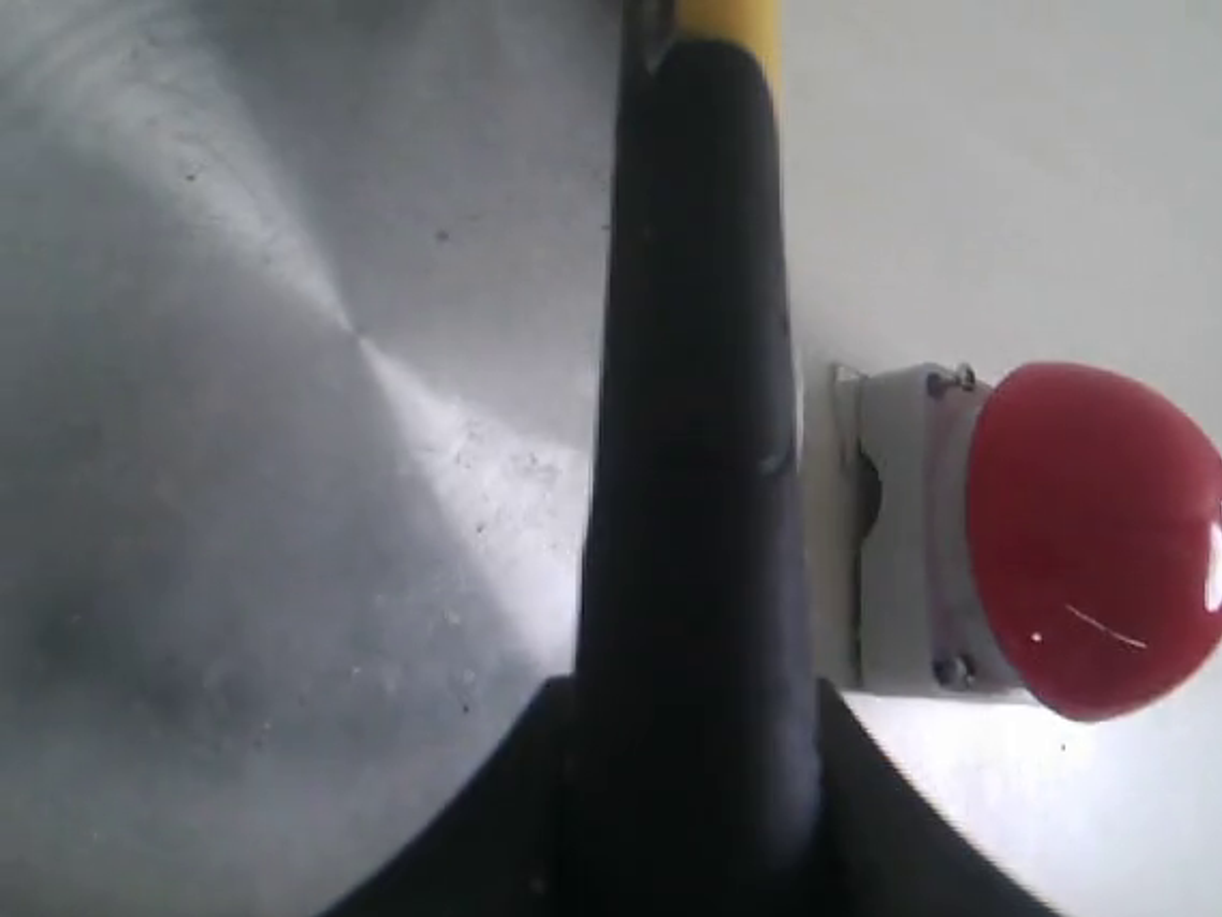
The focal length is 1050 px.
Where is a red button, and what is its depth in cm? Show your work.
Location: (1104, 505)
Edge pixels: (1106, 372), (1106, 718)
Size in pixels = 718 - 372 = 346 px
Physical size ≈ 8.3 cm
Distance = focal length × physical size / size in pixels = 1050 × 8.3 / 346 = 25.2 cm
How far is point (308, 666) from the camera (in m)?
0.173
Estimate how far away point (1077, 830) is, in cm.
33.4
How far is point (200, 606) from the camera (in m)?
0.163
